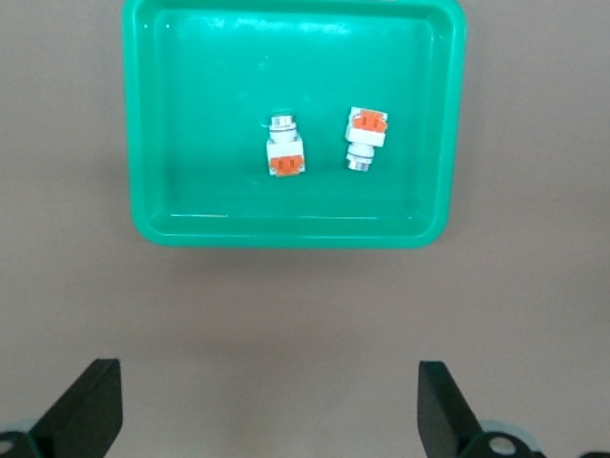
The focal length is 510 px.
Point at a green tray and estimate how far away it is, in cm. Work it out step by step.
Pixel: (223, 55)
Opposite edges: (127, 112), (457, 118)
Size in the image = √((457 - 127)² + (118 - 112)²) = 330 px
Actual size ≈ 33.2 cm
Distance from the camera = focal length × actual size / size in the image = 510 × 33.2 / 330 = 51.3 cm
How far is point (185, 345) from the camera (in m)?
0.592
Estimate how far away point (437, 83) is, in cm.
52.5
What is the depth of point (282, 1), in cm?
49.4
